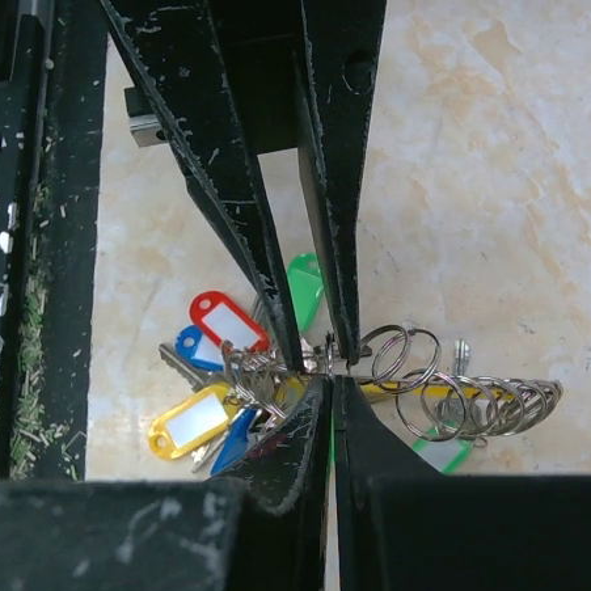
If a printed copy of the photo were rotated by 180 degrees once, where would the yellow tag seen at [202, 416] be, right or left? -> Right
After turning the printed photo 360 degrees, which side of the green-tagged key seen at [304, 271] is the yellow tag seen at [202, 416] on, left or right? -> Left
